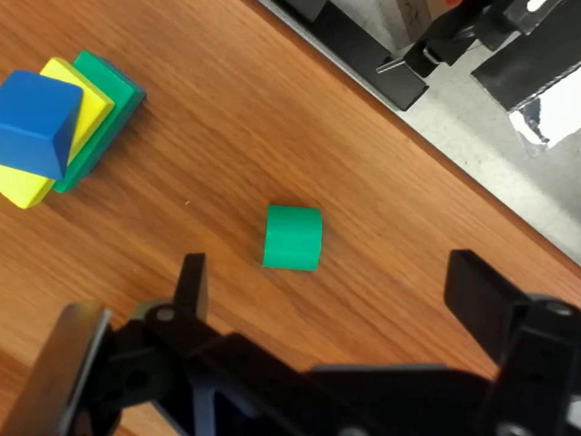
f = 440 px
- the point at 472,342 range from camera: 28 centimetres
- farther object (the point at 417,268 | the point at 533,311): the point at 417,268
- point-to-point distance the point at 417,268–the point at 472,342: 6 centimetres
- the point at 185,162 range from camera: 25 centimetres
